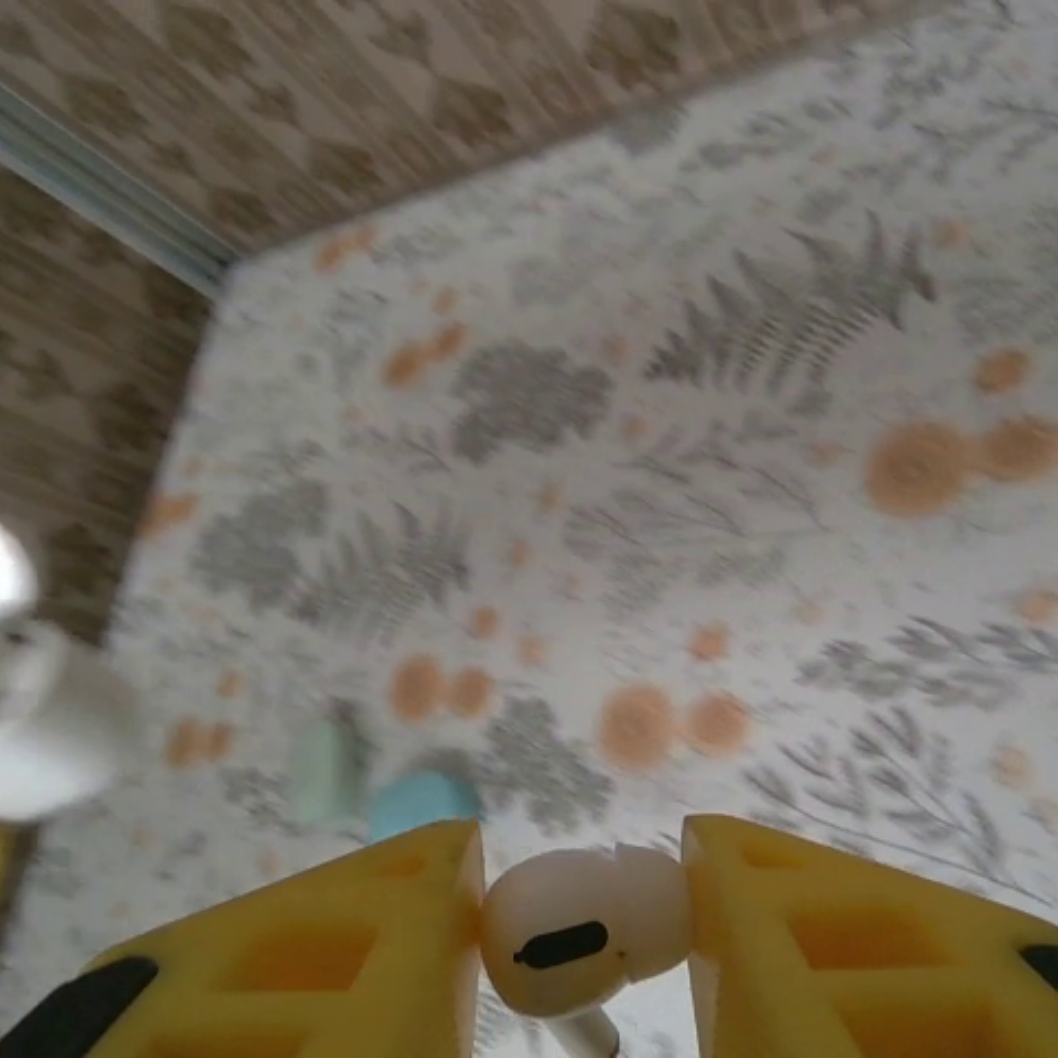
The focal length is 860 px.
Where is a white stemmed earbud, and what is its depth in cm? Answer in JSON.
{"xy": [583, 924], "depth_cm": 8.5}
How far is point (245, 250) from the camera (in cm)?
85.8
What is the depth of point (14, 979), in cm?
60.5
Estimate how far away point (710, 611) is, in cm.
40.8
